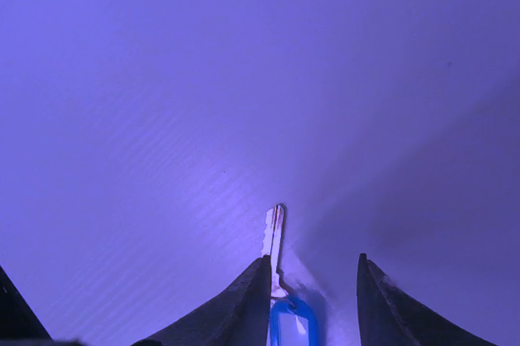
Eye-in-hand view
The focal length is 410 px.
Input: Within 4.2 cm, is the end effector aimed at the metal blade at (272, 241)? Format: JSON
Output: {"estimate": true}
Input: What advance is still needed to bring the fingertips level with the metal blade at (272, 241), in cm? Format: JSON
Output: {"estimate_cm": 1.9}
